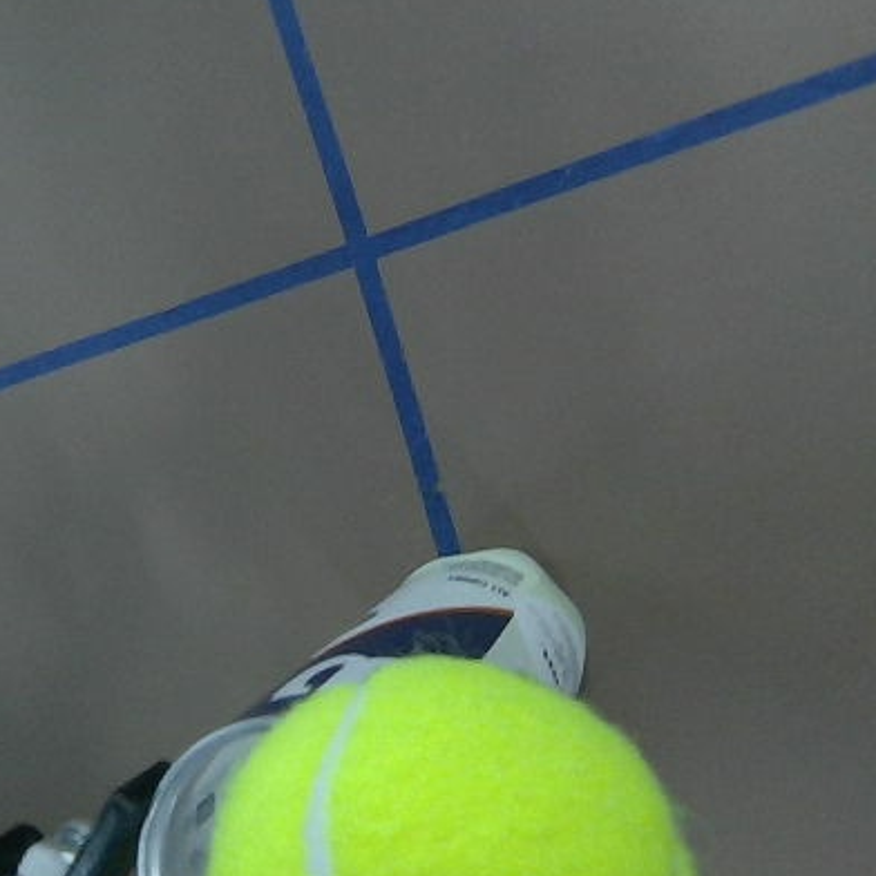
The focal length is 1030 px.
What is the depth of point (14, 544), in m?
0.496
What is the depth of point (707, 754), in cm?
39.0
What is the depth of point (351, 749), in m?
0.140
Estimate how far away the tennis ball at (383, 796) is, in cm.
14.3
